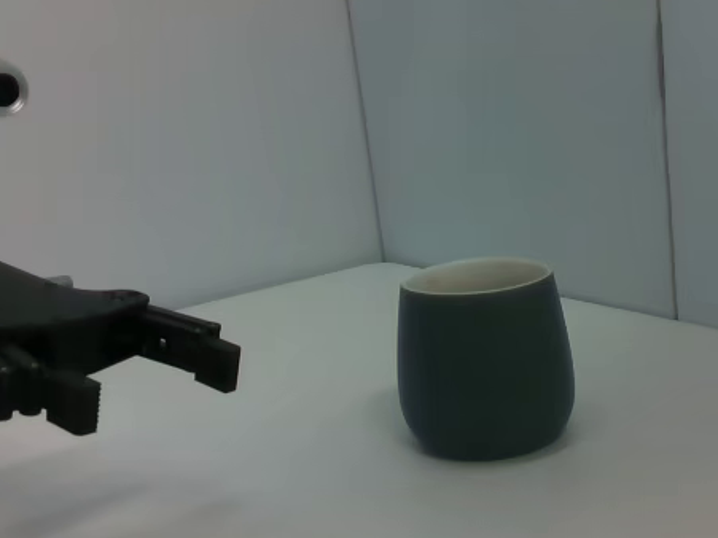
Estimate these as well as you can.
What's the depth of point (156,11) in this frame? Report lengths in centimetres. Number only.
87.0
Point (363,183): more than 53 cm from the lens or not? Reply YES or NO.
YES
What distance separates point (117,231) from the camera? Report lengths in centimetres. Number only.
87.8
